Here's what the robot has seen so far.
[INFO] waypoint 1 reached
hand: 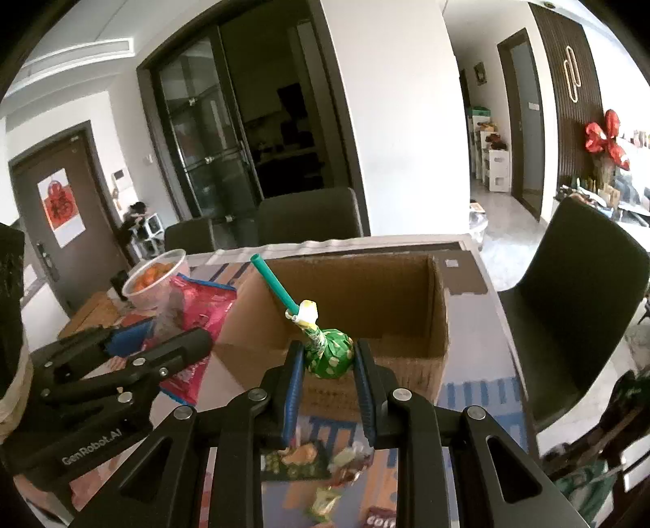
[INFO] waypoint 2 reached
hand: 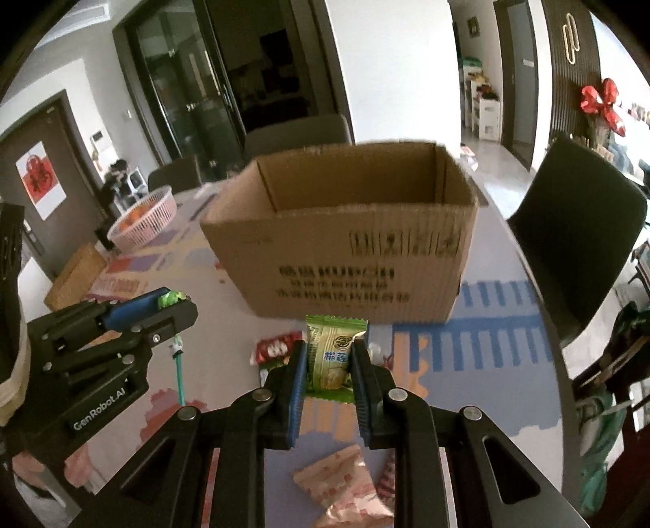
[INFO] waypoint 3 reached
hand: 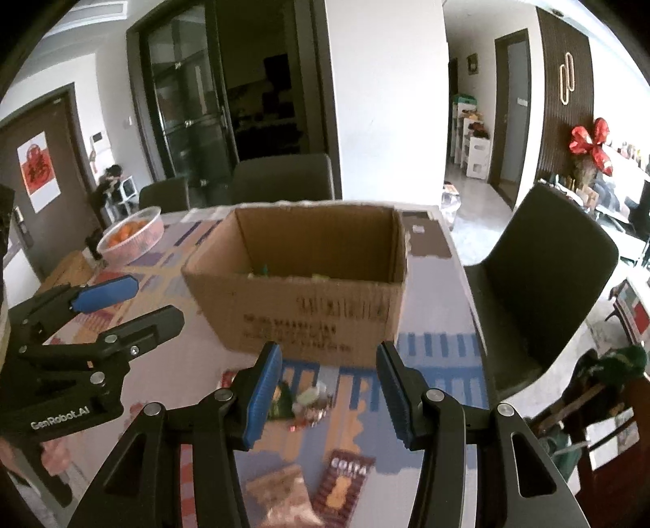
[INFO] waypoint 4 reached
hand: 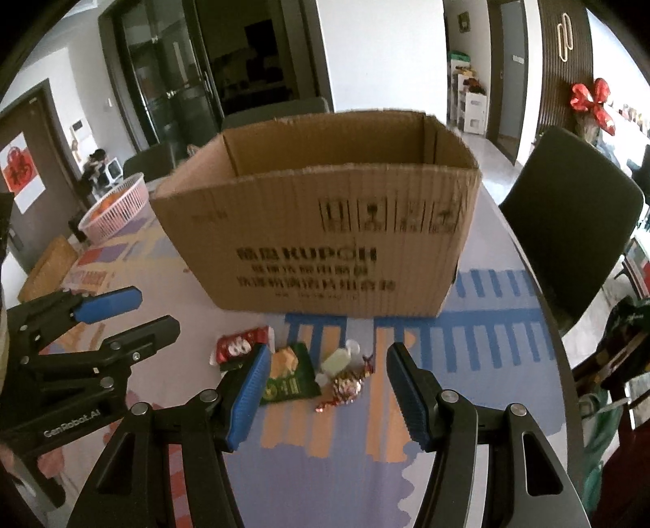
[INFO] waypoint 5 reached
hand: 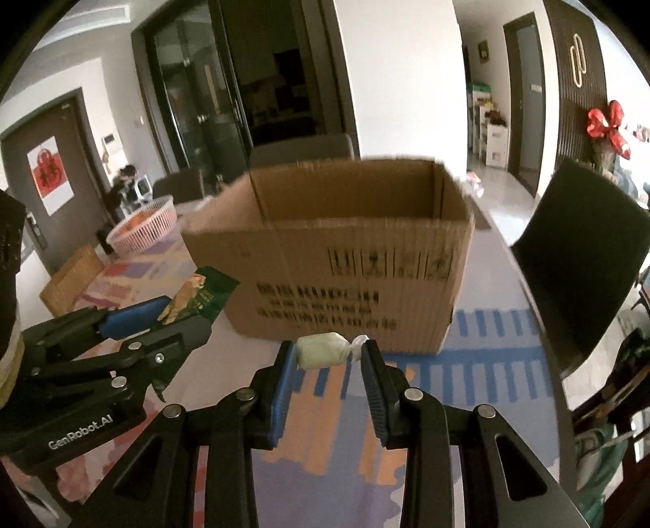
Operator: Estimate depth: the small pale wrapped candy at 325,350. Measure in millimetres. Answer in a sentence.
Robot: Measured from the camera, the small pale wrapped candy at 325,350 is 121 millimeters away.
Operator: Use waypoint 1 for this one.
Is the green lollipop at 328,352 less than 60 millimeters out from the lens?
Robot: nope
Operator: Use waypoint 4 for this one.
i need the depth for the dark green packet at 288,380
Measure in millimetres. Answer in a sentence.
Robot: From the lens, the dark green packet at 288,380 is about 194 millimeters away.
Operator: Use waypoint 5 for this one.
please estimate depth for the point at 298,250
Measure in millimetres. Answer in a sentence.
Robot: The distance between the lens and the point at 298,250 is 175 millimeters.
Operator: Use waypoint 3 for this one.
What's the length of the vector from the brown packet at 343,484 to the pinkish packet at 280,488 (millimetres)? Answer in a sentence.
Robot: The actual distance between the brown packet at 343,484 and the pinkish packet at 280,488 is close to 62 millimeters.
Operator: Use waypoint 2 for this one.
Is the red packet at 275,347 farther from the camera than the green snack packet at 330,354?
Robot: yep
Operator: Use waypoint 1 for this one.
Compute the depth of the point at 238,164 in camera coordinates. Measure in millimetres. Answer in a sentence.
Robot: The camera sees the point at 238,164 at a depth of 1540 millimeters.
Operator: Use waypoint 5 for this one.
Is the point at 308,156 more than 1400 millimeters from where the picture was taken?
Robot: nope
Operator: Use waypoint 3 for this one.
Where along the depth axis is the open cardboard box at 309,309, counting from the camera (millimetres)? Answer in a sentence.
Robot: Along the camera's viewing axis, the open cardboard box at 309,309 is 227 millimeters out.
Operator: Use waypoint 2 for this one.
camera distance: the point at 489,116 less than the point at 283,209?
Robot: nope
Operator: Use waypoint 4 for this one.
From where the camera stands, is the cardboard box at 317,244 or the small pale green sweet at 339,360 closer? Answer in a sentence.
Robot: Of the cardboard box at 317,244 and the small pale green sweet at 339,360, the shallower in depth is the cardboard box.
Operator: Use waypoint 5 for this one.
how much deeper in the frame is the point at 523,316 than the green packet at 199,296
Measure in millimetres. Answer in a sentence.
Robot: Relative to the green packet at 199,296, the point at 523,316 is further back by 100 millimeters.
